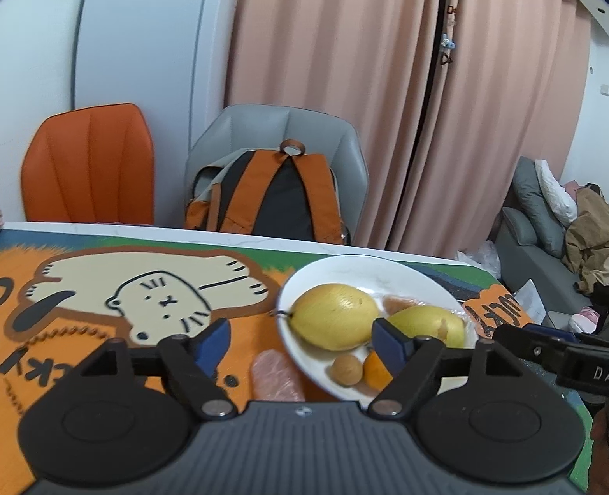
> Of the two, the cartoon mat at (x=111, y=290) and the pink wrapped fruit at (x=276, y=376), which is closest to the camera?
the pink wrapped fruit
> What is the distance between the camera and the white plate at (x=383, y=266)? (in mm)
339 millimetres
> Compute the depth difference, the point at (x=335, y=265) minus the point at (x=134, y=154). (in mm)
-420 millimetres
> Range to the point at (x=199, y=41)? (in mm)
701 millimetres
